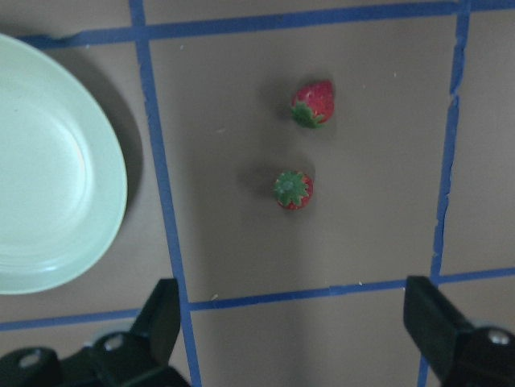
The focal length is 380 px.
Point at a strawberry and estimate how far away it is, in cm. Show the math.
Position in the image: (314, 101)
Edges: (312, 84), (312, 127)
Span in the image = 127 - 84 = 43 px
Actual span ≈ 3.0 cm
Depth = focal length × actual span / span in the image = 380 × 3.0 / 43 = 26.5 cm
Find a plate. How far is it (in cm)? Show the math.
Position in the image: (63, 176)
Edges: (63, 68), (63, 283)
Span in the image = 283 - 68 = 215 px
Actual span ≈ 16.4 cm
Depth = focal length × actual span / span in the image = 380 × 16.4 / 215 = 29.0 cm
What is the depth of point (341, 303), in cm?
36.0
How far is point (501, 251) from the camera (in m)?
0.35
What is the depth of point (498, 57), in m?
0.29
